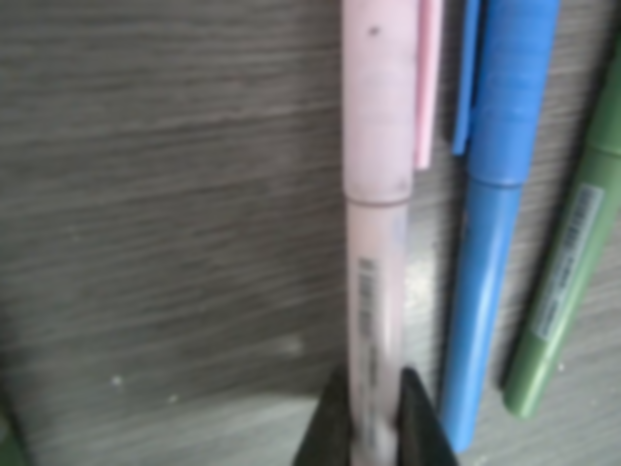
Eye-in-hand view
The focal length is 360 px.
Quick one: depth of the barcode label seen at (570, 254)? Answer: It's 8.4 cm away.
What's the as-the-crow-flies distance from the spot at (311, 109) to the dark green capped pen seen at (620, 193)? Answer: About 7.7 cm, straight-line.
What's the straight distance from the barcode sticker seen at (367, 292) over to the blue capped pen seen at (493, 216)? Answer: It's about 3.3 cm.
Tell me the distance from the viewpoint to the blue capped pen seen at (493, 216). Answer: The camera is 7.3 cm from the blue capped pen seen at (493, 216).
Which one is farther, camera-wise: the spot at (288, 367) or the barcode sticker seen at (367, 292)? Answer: My answer is the spot at (288, 367).
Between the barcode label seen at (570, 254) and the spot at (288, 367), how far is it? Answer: About 7.8 cm, straight-line.
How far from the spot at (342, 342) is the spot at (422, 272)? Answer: 2.7 cm
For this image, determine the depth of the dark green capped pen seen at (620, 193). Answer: Estimated at 7.5 cm.
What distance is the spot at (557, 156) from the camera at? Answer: Depth: 8.1 cm.
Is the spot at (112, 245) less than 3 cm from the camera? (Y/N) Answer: N.
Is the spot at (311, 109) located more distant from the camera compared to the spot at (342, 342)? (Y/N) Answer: N.
